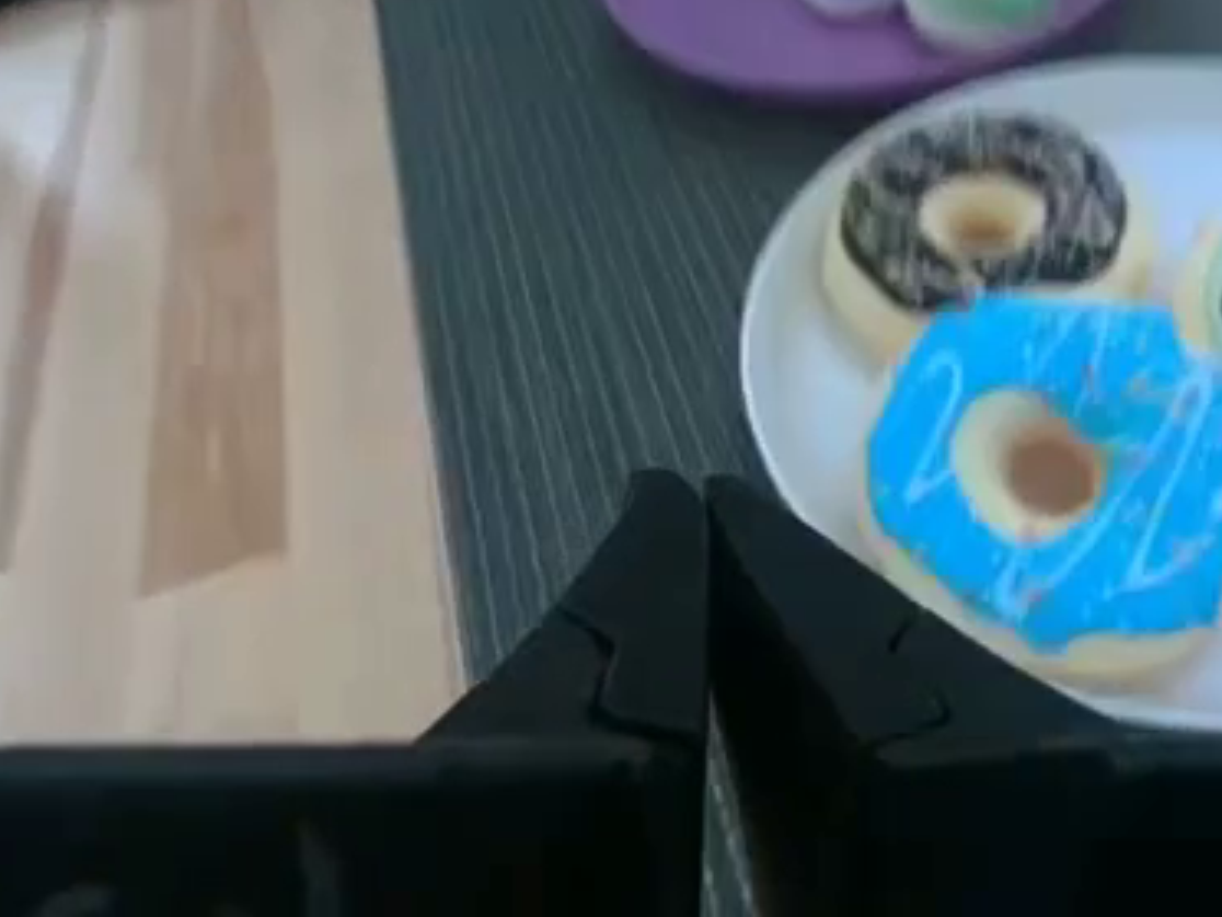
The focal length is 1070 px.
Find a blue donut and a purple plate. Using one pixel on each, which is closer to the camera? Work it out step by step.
Blue donut: pixel (1131, 573), depth ≈ 20.5 cm
Purple plate: pixel (730, 27), depth ≈ 39.4 cm
Comparison: 20.5 < 39.4
Closer to the camera: blue donut
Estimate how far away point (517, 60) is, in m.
0.43
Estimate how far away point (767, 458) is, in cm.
25.8
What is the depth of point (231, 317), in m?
0.37
